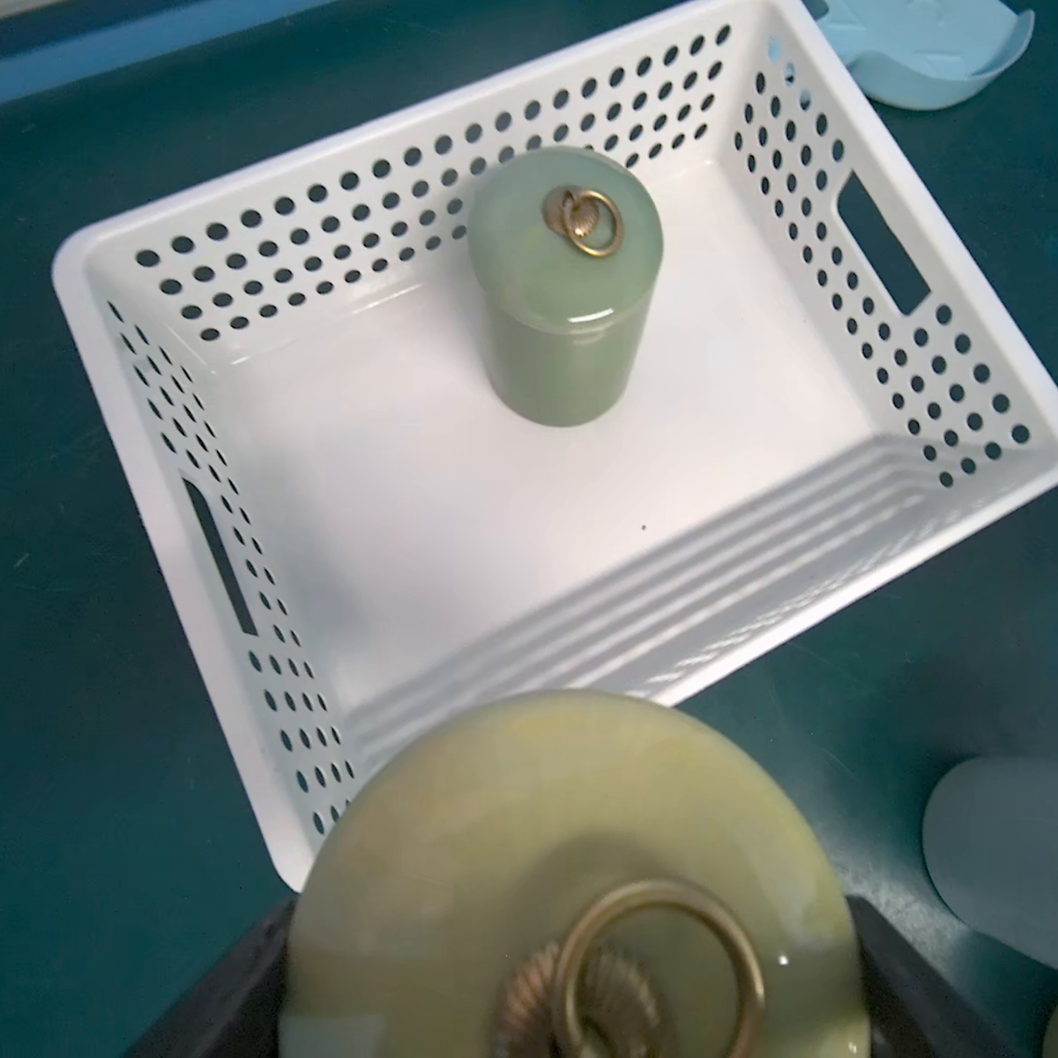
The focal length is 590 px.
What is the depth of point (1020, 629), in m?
0.306
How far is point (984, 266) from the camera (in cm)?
34.5
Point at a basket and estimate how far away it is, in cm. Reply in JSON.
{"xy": [414, 553], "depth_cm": 28.9}
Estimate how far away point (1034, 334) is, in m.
0.339
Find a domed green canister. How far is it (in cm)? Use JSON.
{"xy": [568, 240], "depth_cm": 22.2}
